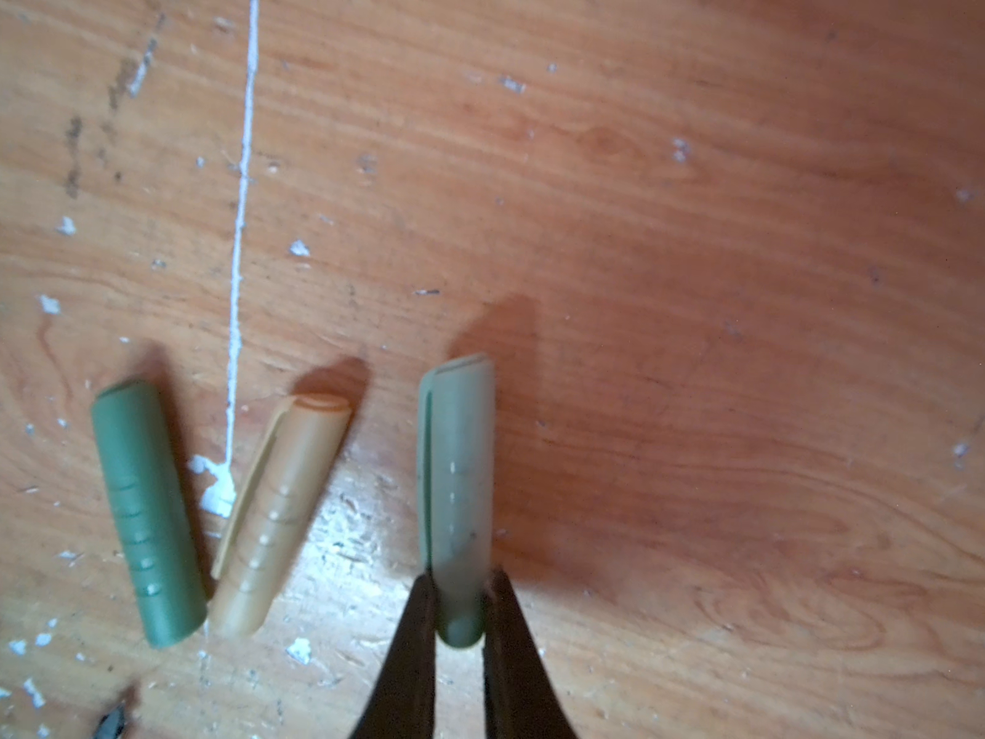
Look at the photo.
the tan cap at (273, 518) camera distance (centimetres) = 9
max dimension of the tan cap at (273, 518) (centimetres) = 6
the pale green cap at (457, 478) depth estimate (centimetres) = 8
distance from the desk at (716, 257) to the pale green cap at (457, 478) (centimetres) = 7
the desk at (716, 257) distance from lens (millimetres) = 88
